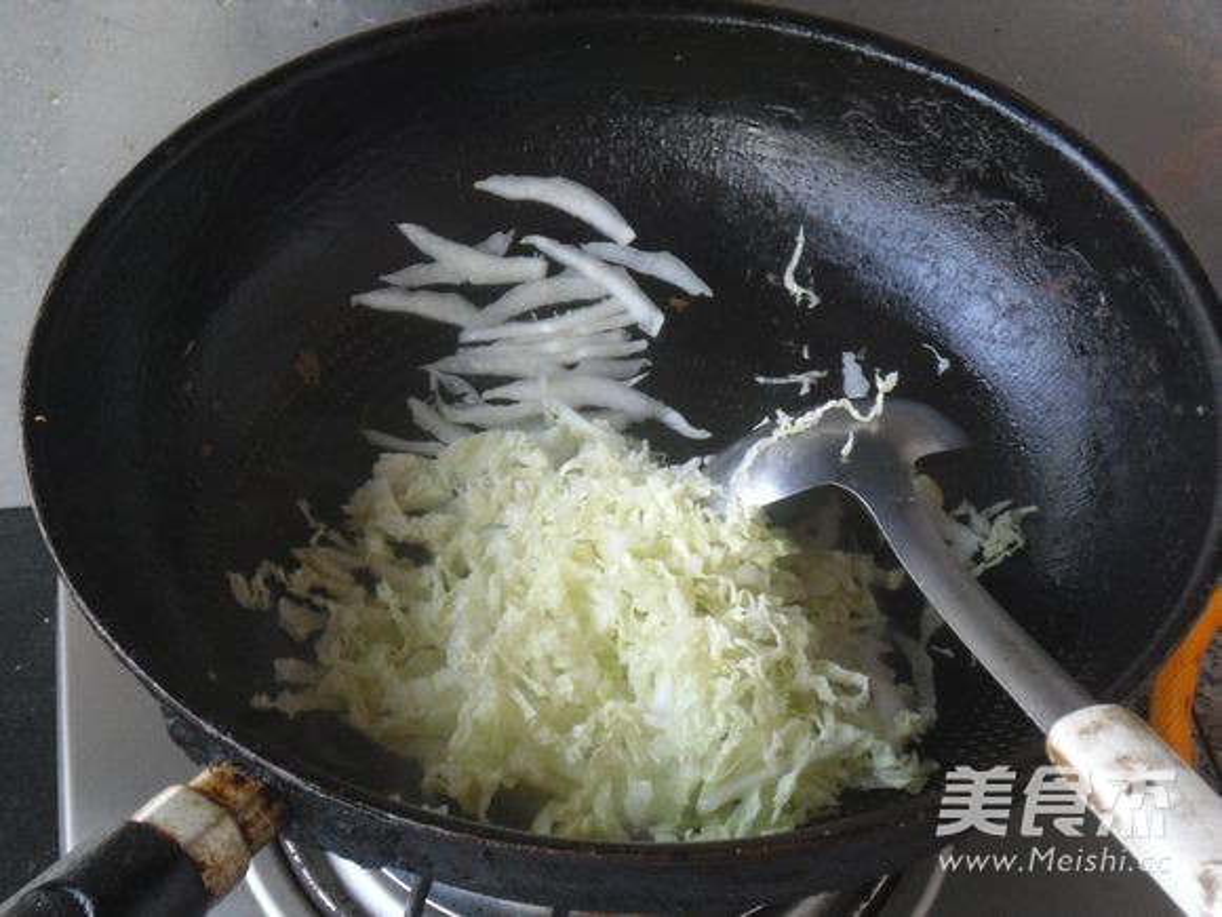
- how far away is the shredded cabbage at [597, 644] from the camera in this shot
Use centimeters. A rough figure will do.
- Approximately 52 centimeters.
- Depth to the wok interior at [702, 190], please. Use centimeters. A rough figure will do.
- I'd say 60 centimeters.
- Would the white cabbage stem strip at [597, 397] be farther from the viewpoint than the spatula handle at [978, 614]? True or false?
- True.
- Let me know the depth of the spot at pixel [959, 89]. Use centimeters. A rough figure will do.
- 56 centimeters from the camera.
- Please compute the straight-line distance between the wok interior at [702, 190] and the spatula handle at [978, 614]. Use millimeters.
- I get 172 millimeters.
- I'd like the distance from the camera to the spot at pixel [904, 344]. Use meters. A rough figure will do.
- The camera is 0.59 meters from the spot at pixel [904, 344].
